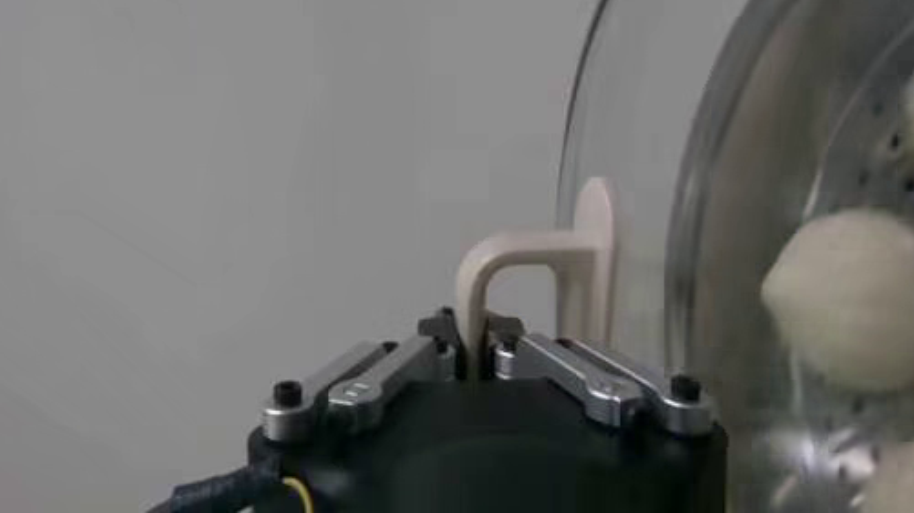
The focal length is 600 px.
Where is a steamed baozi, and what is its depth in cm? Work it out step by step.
Pixel: (856, 298)
Opposite edges: (813, 369), (913, 228)
Size in the image = sqrt((913 - 813)^2 + (369 - 228)^2) = 173 px
Physical size: about 7.6 cm
Depth = focal length * physical size / size in the image = 600 * 7.6 / 173 = 26.4 cm
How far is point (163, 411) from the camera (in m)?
0.564
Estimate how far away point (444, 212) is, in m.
0.530
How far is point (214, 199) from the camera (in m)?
0.546
